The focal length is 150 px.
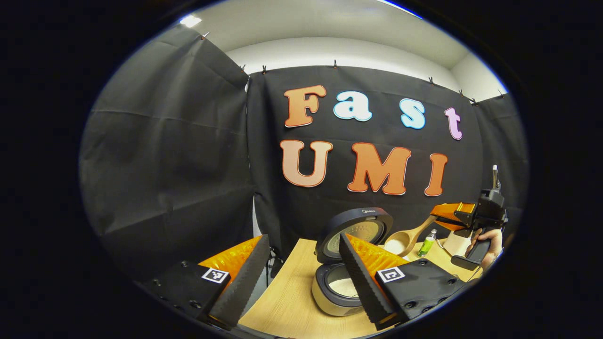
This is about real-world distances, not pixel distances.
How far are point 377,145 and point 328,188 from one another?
413mm

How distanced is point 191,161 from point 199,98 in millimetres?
362

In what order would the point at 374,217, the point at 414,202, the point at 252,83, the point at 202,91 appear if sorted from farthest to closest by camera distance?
the point at 252,83 → the point at 414,202 → the point at 202,91 → the point at 374,217

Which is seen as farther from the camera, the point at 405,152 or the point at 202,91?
the point at 405,152

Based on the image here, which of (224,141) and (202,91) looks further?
(224,141)

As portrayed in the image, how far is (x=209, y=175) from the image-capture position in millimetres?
645

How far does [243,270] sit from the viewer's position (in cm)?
7.8

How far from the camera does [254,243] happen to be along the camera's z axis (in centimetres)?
12.5

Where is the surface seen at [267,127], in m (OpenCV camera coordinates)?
(-0.239, -0.350, 0.998)

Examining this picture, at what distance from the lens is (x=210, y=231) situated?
0.60 metres

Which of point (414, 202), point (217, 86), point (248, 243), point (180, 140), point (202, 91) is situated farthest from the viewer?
point (414, 202)

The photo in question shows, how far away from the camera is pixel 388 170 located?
0.78 meters

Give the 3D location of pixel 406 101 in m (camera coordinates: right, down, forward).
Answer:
(0.691, -0.519, 0.712)

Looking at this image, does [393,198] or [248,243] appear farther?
[393,198]

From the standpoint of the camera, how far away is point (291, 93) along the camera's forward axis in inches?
35.80

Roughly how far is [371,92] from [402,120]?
27.9 centimetres

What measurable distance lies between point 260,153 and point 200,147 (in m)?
0.45

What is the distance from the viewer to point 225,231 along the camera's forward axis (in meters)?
0.72

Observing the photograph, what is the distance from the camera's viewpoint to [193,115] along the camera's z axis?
0.52m

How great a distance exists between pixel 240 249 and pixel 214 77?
95.3 centimetres

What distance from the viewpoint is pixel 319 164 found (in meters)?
0.90

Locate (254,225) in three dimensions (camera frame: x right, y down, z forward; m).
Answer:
(-0.373, 0.489, 1.079)

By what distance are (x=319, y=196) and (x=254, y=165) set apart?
1.654 feet
